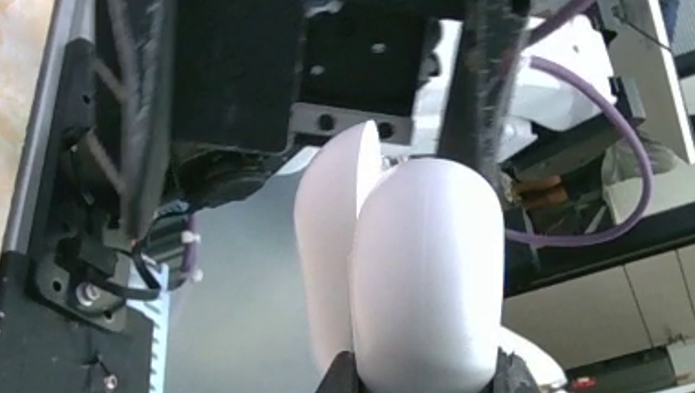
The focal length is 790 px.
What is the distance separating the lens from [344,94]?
0.912 feet

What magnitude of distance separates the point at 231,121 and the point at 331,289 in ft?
0.433

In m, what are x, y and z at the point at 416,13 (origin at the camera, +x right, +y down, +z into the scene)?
(0.022, -0.057, 0.255)

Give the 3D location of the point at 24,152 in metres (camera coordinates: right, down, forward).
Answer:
(-0.188, -0.024, 0.490)

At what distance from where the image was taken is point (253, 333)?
64.3 cm

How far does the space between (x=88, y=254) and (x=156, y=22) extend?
298 mm

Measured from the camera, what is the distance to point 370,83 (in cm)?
27.7

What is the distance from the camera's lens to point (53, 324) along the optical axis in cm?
45.3

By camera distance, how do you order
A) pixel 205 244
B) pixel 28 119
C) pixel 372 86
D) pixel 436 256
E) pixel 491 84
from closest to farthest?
1. pixel 436 256
2. pixel 491 84
3. pixel 372 86
4. pixel 28 119
5. pixel 205 244

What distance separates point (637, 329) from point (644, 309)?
112 millimetres

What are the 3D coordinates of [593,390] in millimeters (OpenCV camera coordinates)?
(1287, 1011, 3956)

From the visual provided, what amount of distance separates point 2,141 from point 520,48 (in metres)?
0.349

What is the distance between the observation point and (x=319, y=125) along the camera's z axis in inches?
10.89

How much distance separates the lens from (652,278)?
395.4 centimetres

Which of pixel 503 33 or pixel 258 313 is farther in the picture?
pixel 258 313

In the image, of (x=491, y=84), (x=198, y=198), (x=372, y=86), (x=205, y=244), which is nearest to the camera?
(x=491, y=84)

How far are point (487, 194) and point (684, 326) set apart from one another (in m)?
4.170

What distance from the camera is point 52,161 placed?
49.4cm

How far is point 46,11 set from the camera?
553 mm

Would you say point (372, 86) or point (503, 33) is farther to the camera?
point (372, 86)

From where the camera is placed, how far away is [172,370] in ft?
1.752

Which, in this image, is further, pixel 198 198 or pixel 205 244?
pixel 205 244

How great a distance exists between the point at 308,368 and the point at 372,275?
60.9 cm
